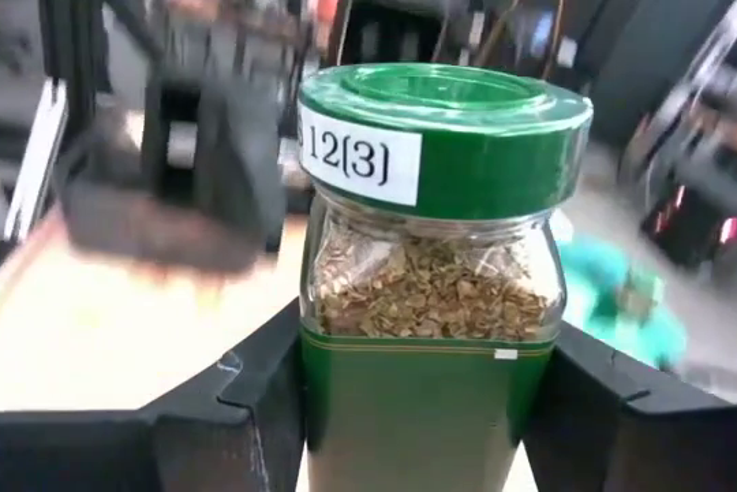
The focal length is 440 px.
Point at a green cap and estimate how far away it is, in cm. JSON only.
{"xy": [449, 142], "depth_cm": 5.8}
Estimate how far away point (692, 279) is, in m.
3.144
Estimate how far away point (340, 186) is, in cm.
6.6
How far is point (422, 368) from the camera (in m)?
0.074
